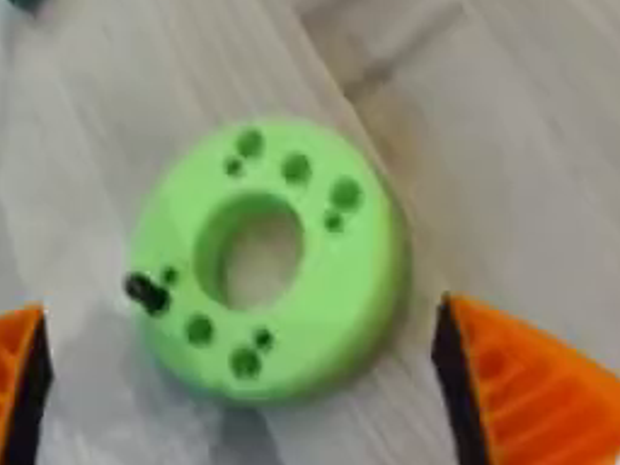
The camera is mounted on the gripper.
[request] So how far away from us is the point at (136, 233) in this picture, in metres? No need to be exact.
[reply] 0.31 metres
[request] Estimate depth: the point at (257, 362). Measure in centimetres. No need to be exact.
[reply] 26 centimetres
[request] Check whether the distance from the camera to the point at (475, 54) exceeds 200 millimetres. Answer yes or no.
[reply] yes
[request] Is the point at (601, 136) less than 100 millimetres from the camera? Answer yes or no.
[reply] no
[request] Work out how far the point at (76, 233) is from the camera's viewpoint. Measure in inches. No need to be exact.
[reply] 13 inches
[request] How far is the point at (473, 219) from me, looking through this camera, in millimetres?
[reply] 269 millimetres
